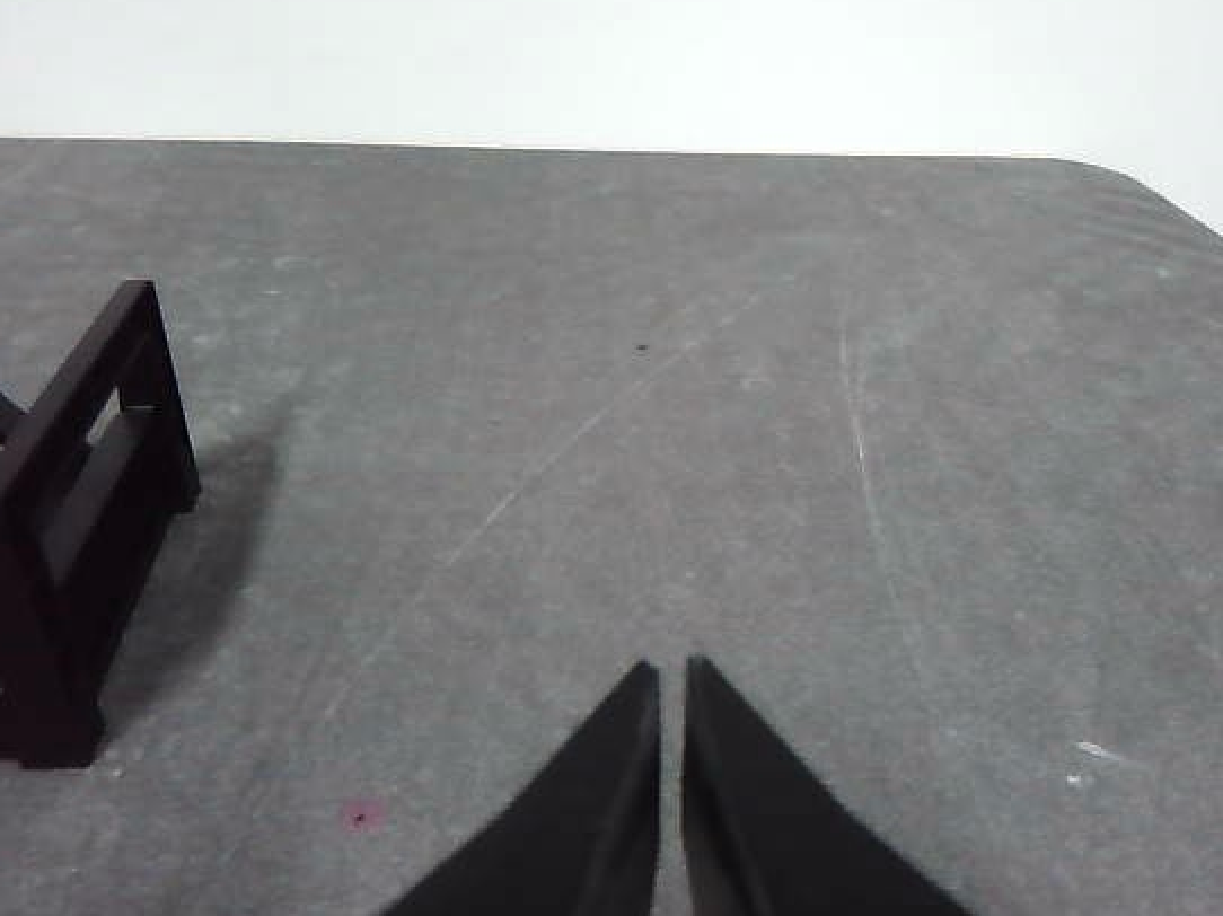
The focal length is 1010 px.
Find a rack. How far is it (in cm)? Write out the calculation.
Position in the image: (41, 547)
Endpoints: (64, 362), (64, 768)
Span in pixels = 768 − 362 = 406 px
Physical span ≈ 10.1 cm
Depth = focal length × physical span / span in pixels = 1010 × 10.1 / 406 = 25.1 cm
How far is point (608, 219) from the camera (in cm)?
59.1
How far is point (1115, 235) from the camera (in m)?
0.620
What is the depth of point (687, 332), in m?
0.473
